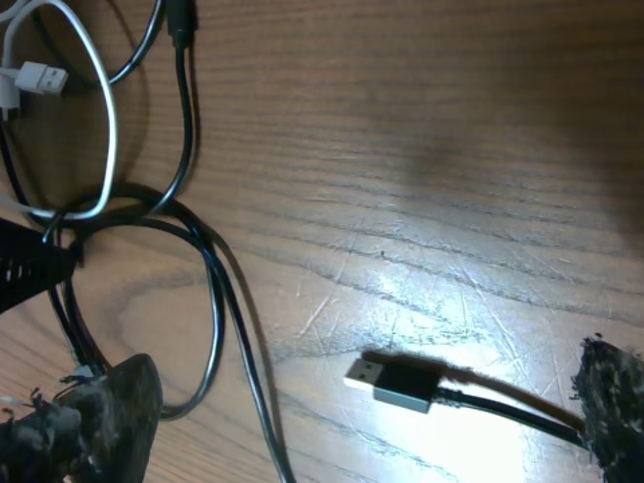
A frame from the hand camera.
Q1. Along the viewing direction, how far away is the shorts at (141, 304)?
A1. I can't see the shorts here.

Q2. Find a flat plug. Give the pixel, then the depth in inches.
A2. (395, 383), 6.4 inches

